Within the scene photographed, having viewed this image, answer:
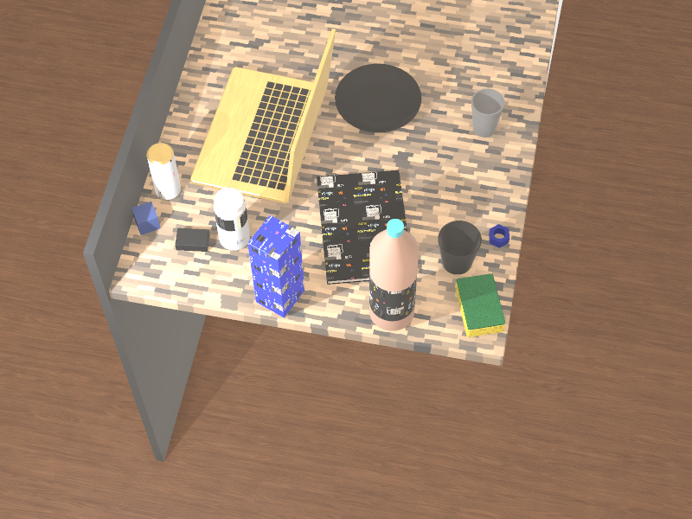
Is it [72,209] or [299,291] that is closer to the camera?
[299,291]

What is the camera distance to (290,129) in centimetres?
277.9

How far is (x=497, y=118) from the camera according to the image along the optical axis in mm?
2721

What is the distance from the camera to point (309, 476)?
130.31 inches

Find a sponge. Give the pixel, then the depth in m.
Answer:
(480,305), 2.530 m

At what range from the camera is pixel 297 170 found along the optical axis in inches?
106.61

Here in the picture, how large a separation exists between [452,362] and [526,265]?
36.4 centimetres

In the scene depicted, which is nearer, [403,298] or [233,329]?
[403,298]

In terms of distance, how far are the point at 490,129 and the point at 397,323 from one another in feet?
1.639

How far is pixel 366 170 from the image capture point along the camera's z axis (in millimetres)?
2738

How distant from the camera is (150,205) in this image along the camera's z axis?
2649mm

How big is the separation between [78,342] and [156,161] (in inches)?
41.85

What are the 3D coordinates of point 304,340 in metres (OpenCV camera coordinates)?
(-0.112, 0.215, 3.506)

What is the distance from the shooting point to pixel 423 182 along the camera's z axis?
2.721 metres

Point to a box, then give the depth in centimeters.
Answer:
(277,265), 239.3 centimeters

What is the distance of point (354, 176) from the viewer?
2.715 metres

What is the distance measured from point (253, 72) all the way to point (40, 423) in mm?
1145

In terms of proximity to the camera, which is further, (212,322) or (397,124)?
(212,322)

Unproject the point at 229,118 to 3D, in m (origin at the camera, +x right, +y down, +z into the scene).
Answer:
(-0.247, -0.300, 2.796)
